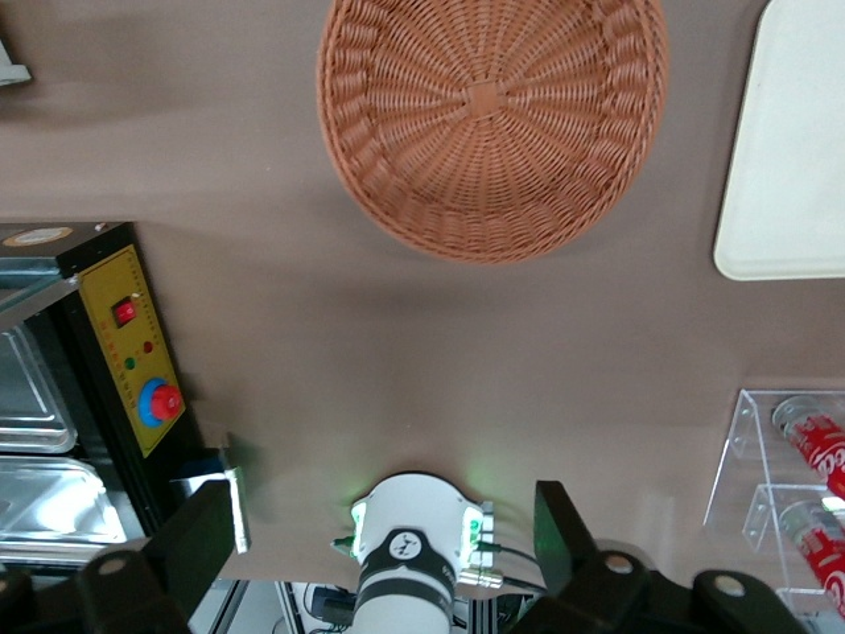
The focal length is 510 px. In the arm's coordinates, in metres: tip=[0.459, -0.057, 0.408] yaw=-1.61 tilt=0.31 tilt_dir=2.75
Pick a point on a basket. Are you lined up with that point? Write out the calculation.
Basket: pixel (491, 119)
Where the gripper would land: (454, 203)
Offset right in the picture ≈ 0.033 m
Offset up in the picture ≈ 0.079 m
Picture right, in the arm's axes = (cos(yaw), sin(yaw)) = (cos(-1.61), sin(-1.61)) = (-0.039, -0.999)
Picture up, in the arm's axes = (-sin(yaw), cos(yaw)) = (0.999, -0.039)
Move = offset right × picture right + offset up × picture up = 0.033 × (-0.039, -0.999) + 0.079 × (0.999, -0.039) = (0.078, -0.036) m
New position = tip + move = (0.459, -0.057) + (0.078, -0.036) = (0.537, -0.093) m
Length of the move = √(0.078² + (-0.036)²) = 0.086 m
Lined up (within 0.02 m)? 0.086 ≥ 0.02, so no
